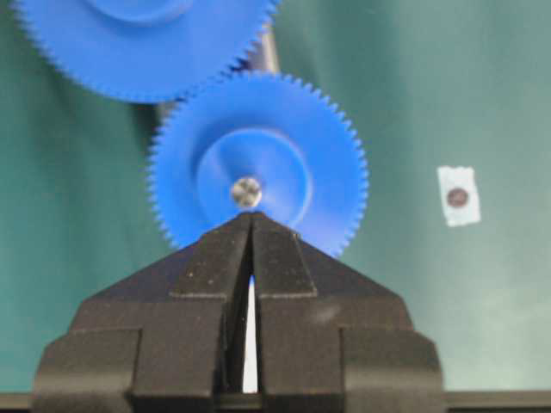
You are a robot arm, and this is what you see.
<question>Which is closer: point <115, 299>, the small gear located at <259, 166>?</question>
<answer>point <115, 299></answer>
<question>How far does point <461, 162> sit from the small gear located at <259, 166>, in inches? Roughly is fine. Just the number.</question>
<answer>4</answer>
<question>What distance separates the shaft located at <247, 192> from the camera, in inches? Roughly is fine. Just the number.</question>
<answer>9</answer>
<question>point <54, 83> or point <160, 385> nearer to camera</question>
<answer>point <160, 385></answer>
